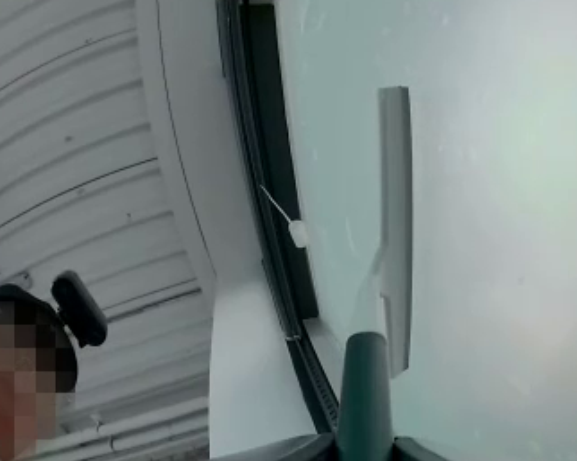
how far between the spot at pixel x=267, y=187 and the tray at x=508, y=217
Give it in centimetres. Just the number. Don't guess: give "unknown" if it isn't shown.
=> unknown
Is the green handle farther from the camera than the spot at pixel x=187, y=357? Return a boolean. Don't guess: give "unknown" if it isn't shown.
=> false
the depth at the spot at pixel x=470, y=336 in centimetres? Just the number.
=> 14.1
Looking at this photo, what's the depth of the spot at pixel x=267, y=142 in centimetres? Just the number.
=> 60.1
